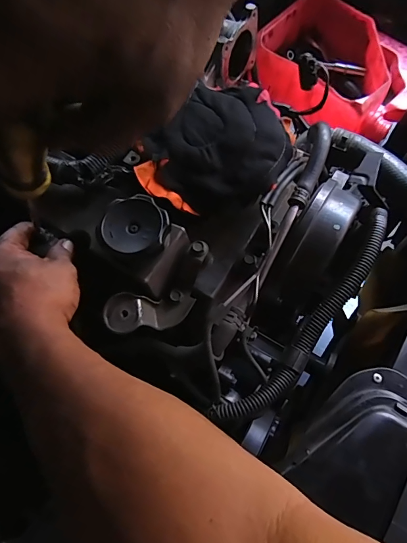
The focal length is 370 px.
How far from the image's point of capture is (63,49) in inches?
4.59

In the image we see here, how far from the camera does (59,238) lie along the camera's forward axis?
0.372 m

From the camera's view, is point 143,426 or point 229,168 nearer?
point 143,426

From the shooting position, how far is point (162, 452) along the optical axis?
0.185 m

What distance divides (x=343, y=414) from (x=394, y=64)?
62.0cm

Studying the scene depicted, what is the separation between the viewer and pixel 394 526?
31.7 cm

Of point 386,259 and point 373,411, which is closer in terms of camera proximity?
point 373,411

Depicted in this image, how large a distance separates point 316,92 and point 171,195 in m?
0.378

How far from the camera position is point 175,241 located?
0.360 meters

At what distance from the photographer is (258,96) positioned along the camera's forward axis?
0.393 meters

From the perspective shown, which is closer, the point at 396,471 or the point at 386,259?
the point at 396,471

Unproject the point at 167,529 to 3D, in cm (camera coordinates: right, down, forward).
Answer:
(-1.5, 10.7, 15.4)

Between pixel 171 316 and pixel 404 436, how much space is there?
233mm

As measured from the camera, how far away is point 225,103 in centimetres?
39.0

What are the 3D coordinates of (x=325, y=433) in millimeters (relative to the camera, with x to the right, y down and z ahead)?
(108, 143, 328)

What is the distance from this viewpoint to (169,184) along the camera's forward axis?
1.220 feet

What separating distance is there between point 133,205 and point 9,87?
0.227 metres

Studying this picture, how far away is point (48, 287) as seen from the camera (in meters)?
0.297

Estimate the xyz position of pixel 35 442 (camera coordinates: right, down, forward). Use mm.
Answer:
(-103, 105, 227)

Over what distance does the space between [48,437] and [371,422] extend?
0.263 m

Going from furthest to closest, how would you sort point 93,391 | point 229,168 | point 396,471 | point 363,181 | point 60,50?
point 363,181 → point 229,168 → point 396,471 → point 93,391 → point 60,50

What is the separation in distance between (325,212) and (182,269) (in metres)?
0.164

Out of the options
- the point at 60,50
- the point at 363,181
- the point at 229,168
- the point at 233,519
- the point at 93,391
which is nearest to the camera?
the point at 60,50
